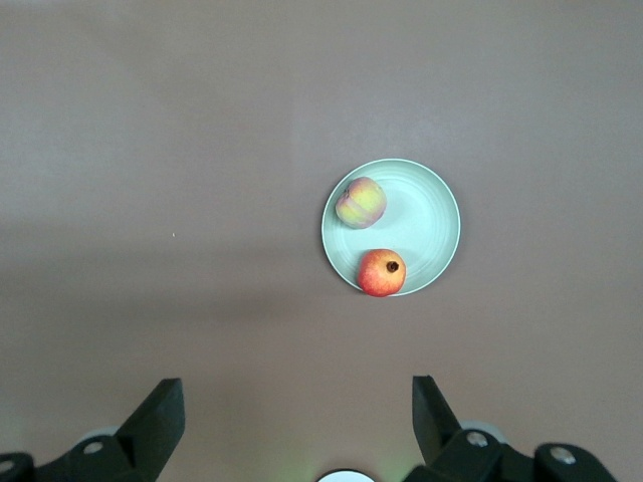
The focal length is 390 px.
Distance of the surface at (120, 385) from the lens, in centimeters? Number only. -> 70.5
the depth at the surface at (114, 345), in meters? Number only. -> 0.693
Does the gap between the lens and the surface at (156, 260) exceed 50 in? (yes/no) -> no
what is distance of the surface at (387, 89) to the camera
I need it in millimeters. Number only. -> 618
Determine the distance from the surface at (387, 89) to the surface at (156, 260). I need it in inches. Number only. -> 18.9
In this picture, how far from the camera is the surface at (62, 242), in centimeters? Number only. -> 66.5
